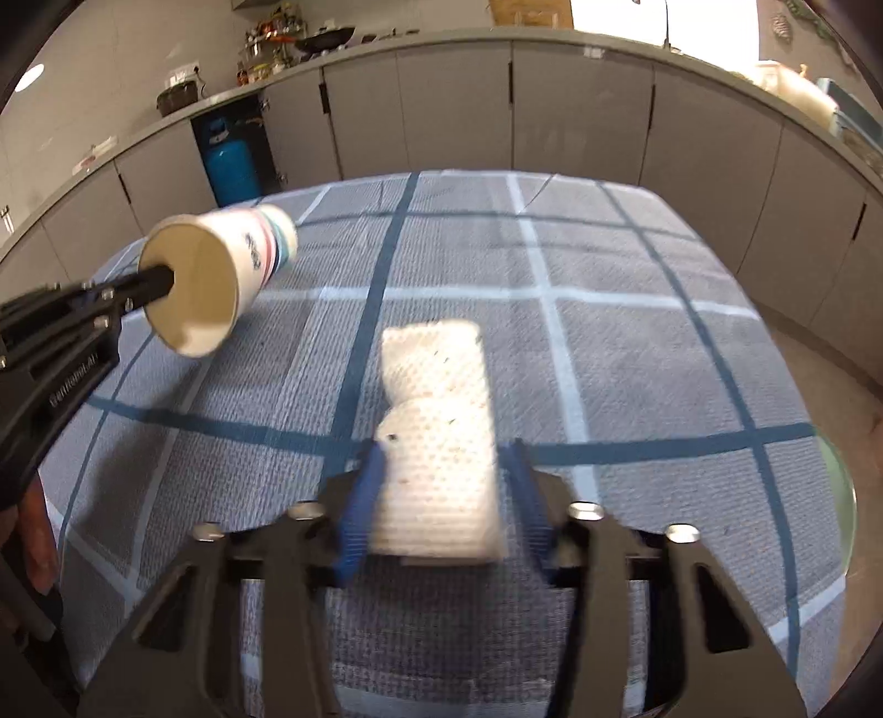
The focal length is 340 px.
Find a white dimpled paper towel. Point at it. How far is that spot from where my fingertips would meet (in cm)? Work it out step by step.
Where the fingertips would meet: pixel (444, 457), depth ≈ 12.9 cm
White dimpled paper towel: pixel (440, 507), depth ≈ 10.3 cm
Ahead = object depth - fingertip depth = 10.3 - 12.9 = -2.6 cm
Right of the fingertips ≈ -0.2 cm
Down from the fingertips ≈ 1.0 cm
Straight-line distance = sqrt(ahead^2 + right^2 + down^2) = sqrt((-2.6)^2 + (-0.2)^2 + 1.0^2) = 2.8 cm
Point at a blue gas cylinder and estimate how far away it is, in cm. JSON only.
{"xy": [231, 170], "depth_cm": 130.0}
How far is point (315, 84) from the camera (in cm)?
101.7
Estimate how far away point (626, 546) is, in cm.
6.1
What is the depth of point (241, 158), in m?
1.315
